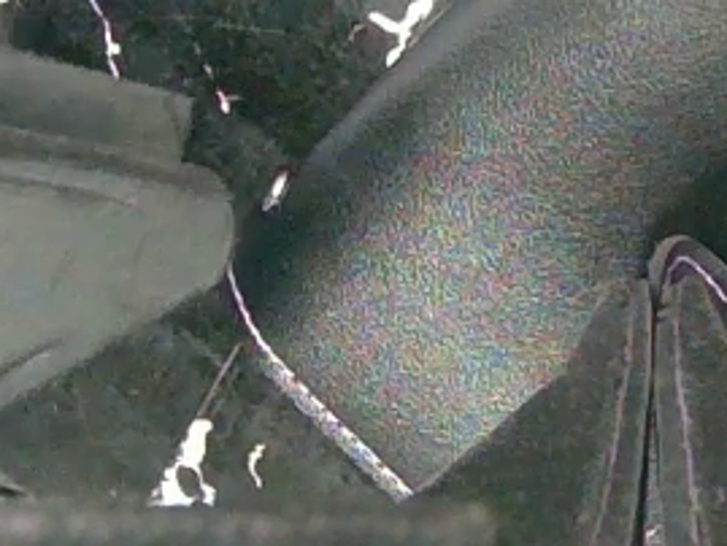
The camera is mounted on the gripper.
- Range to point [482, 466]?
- The distance from the camera to point [482, 466] is 9.0cm.
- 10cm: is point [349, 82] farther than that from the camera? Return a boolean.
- true
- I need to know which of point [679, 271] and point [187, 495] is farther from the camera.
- Of point [679, 271] and point [187, 495], the one with the larger depth is point [187, 495].
